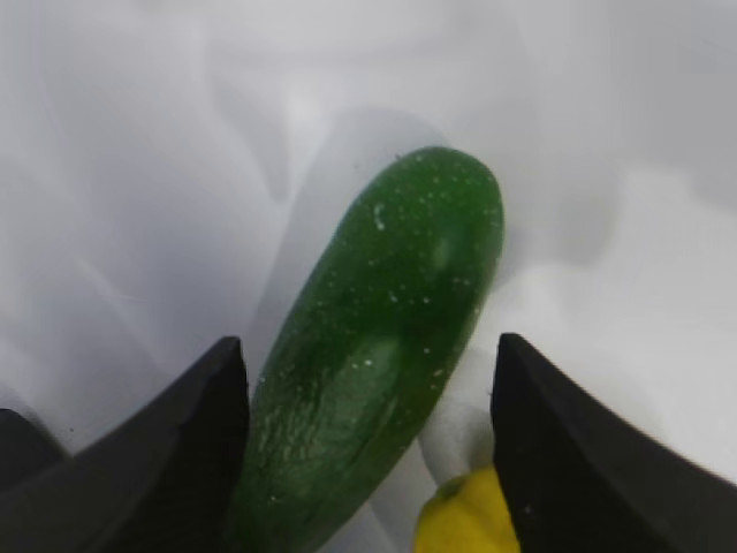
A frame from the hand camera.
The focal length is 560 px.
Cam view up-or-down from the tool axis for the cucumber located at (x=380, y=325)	up
